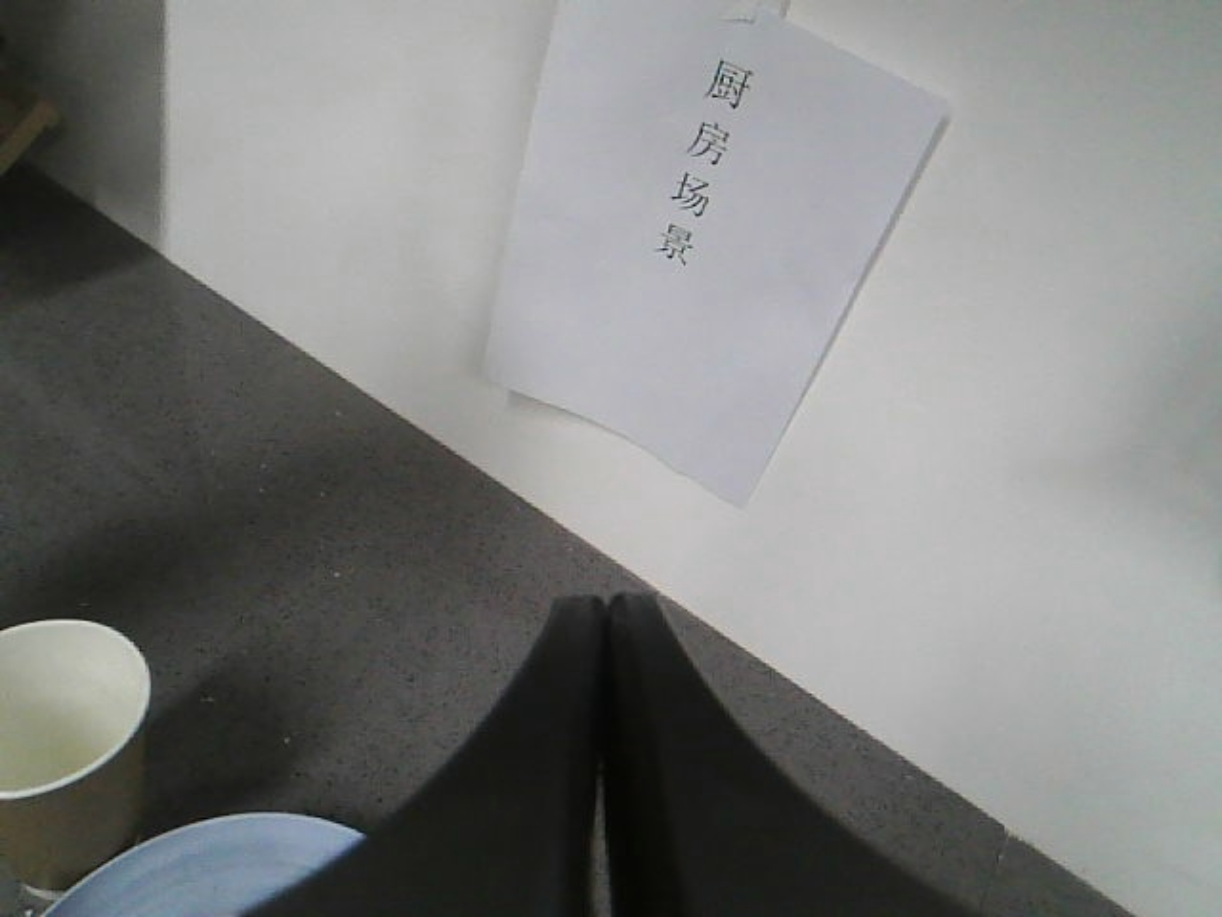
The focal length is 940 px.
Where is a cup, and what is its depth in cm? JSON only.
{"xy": [73, 677], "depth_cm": 45.9}
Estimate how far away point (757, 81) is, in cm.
50.4
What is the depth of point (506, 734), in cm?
8.3
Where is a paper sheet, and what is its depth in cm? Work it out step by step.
Location: (718, 170)
Endpoints: (529, 141), (847, 303)
Apparent span = √((847 − 529)² + (303 − 141)²) = 357 px
True span ≈ 21.4 cm
Depth = focal length × true span / apparent span = 940 × 21.4 / 357 = 56.3 cm
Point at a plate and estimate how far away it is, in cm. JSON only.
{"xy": [214, 868], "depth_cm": 48.4}
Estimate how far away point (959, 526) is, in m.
0.555
